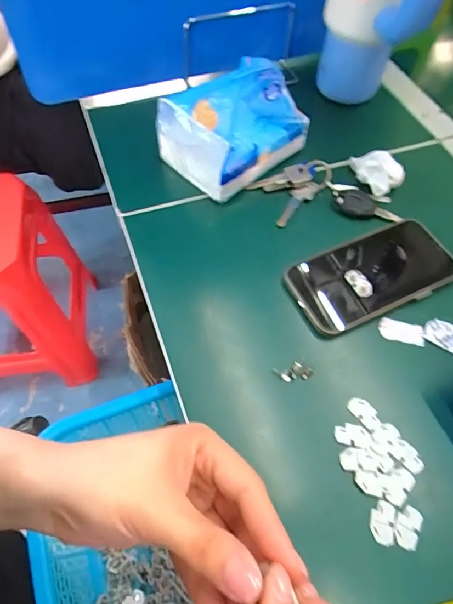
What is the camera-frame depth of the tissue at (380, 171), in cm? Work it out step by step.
Edge pixels: (350, 157), (388, 195)
Real size parallel to the image plane ≈ 5.8 cm
Size in the image = √((388 - 350)² + (195 - 157)²) = 54 px
Focal length ≈ 410 px
Depth = focal length · real size / size in the image = 410 · 5.8 / 54 = 44.0 cm
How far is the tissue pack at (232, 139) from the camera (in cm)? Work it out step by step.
Edge pixels: (160, 158), (287, 86)
Real size parallel to the image plane ≈ 15.2 cm
Size in the image = √((287 - 160)² + (158 - 86)²) = 146 px
Depth = focal length · real size / size in the image = 410 · 15.2 / 146 = 42.7 cm
